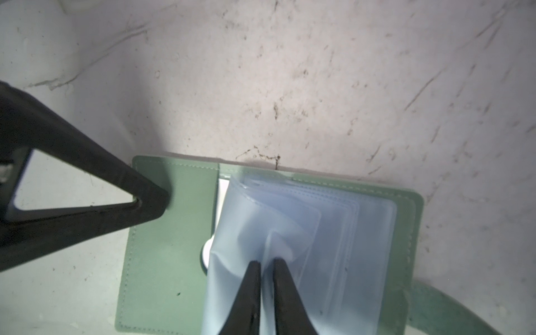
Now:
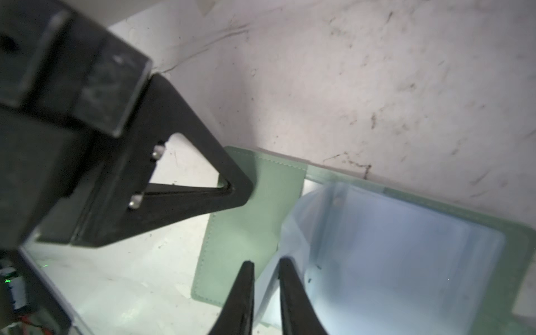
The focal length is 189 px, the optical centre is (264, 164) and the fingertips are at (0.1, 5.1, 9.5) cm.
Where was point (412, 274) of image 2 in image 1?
[326, 258]
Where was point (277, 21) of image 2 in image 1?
[173, 19]
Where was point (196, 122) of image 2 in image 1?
[53, 134]
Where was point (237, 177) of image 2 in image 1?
[140, 188]
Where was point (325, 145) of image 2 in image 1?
[235, 142]
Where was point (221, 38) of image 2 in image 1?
[121, 41]
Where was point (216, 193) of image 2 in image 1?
[119, 208]
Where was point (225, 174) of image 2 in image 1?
[123, 186]
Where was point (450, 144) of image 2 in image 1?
[345, 125]
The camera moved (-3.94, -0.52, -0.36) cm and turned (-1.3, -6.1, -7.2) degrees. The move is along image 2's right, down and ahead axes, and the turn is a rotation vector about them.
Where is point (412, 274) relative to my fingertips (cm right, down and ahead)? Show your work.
In image 1: (326, 258)
Lens distortion: small
With the camera's turn undone = (326, 258) rotated by (1.3, 6.1, 7.2) degrees = (336, 265)
Parallax in x = 336 − 412 = -76 px
Pixels from centre = 336 − 264 = 72 px
Depth = (focal length × move right − pixels from centre × move ahead) ÷ parallax = (189 × (-3.94) − 72 × (-0.36)) ÷ (-76) = (-744.66 − (-25.92)) ÷ (-76) = -718.74 ÷ (-76) = 9.5 cm
Right of the camera ≈ 7.4 cm
Down from the camera ≈ 5.2 cm
Offset = (right, down, depth) − fingertips = (7.4, 5.2, 9.5) − (0.1, 5.1, 9.5) = (7.3, 0.1, 0.0) cm
Between the fingers? no
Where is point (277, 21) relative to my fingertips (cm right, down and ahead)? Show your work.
In image 1: (173, 19)
Lens distortion: small
With the camera's turn undone = (173, 19) rotated by (1.3, 6.1, 7.2) degrees = (214, 9)
Parallax in x = 214 − 277 = -63 px
Pixels from centre = 214 − 264 = -50 px
Depth = (focal length × move right − pixels from centre × move ahead) ÷ parallax = (189 × (-3.94) − (-50) × (-0.36)) ÷ (-63) = (-744.66 − 18) ÷ (-63) = -762.66 ÷ (-63) = 12.1 cm
Right of the camera ≈ 0.9 cm
Down from the camera ≈ -8.5 cm
Offset = (right, down, depth) − fingertips = (0.9, -8.5, 12.1) − (0.1, 5.1, 9.5) = (0.8, -13.6, 2.6) cm
Between the fingers? no
